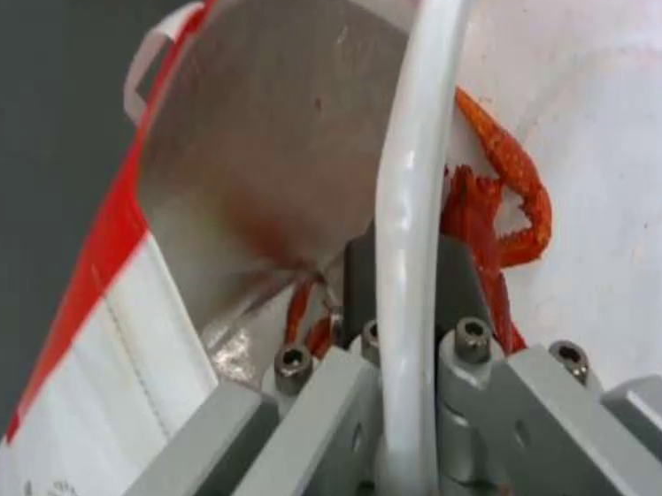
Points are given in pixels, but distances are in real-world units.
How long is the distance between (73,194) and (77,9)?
15.0cm

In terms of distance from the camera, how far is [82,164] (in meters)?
0.387

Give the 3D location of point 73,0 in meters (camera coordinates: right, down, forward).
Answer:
(-0.250, -0.181, 0.425)

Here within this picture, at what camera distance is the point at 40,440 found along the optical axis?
16.5cm

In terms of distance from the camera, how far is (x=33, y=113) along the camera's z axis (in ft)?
1.241

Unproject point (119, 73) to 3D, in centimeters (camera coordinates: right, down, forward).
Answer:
(-20.6, -12.9, 42.9)

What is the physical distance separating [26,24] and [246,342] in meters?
0.292

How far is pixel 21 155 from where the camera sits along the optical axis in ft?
1.196

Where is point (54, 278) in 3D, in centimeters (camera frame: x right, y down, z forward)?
(-21.7, 1.8, 35.2)

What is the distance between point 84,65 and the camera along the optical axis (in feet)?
1.353

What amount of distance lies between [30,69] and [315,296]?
0.980 feet

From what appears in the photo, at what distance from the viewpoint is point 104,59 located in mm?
424

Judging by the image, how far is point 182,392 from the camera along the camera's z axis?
0.391 feet

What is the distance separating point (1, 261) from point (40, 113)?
0.339 feet

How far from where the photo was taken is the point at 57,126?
0.385 meters

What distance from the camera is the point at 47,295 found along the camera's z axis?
34.7 cm

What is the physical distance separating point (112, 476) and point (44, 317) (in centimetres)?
25.1
